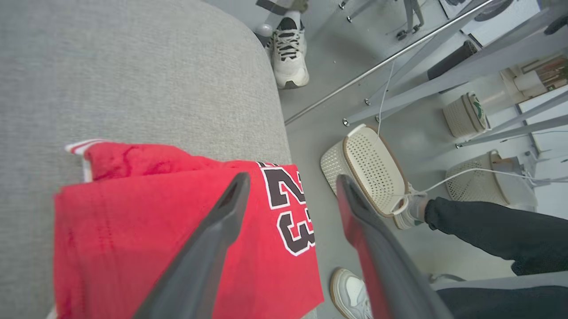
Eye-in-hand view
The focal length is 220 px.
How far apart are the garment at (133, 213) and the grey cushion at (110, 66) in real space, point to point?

Around 136 mm

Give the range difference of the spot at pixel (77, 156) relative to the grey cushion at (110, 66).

Around -31 mm

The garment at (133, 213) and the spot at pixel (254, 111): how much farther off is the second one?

Around 132 mm

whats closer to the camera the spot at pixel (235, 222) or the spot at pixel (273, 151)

The spot at pixel (235, 222)

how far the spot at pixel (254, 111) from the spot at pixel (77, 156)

Around 169 mm

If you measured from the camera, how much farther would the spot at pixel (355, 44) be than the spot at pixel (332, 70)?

Around 193 mm

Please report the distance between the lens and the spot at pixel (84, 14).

Around 182 mm

